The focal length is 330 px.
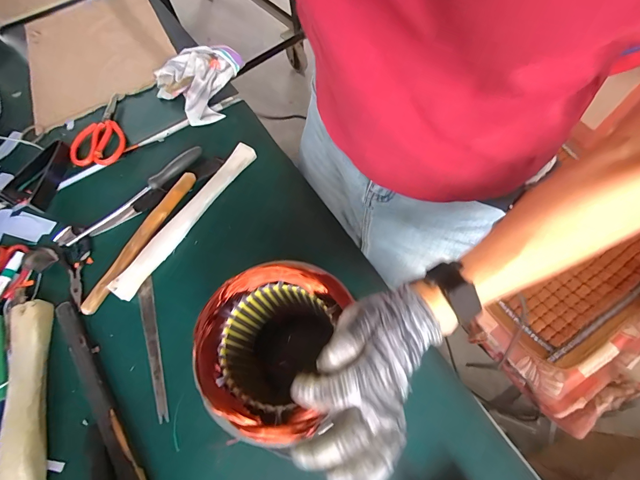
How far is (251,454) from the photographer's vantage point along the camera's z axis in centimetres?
38.1

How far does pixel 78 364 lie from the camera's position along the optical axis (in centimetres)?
43.1

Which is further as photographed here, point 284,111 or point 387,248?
point 284,111

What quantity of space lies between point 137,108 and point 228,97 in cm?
17.3

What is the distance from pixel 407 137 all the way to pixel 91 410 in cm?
49.9

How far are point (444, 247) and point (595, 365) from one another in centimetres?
39.9

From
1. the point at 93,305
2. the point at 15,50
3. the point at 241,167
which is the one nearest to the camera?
the point at 93,305

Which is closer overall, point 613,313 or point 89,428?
point 89,428

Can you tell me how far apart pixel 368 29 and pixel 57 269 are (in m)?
0.532

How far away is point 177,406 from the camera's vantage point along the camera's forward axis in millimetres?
407

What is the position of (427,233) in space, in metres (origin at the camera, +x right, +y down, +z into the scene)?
(0.144, -0.009, 0.439)

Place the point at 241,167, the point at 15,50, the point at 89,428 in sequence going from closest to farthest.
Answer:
the point at 89,428 < the point at 241,167 < the point at 15,50

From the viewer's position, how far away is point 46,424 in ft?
1.341

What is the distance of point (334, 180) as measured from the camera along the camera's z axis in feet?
1.613

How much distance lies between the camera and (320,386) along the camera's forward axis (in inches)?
8.99

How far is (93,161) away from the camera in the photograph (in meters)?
0.567

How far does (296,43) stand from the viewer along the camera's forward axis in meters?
1.482

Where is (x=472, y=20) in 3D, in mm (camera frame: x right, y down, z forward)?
(86, -124, 185)

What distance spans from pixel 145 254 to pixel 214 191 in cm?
13.9

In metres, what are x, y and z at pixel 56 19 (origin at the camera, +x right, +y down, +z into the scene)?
(-0.614, -0.515, 0.765)

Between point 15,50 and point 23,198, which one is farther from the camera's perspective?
point 15,50

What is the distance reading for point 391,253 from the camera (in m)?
0.508

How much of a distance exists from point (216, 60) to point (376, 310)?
61.0 centimetres
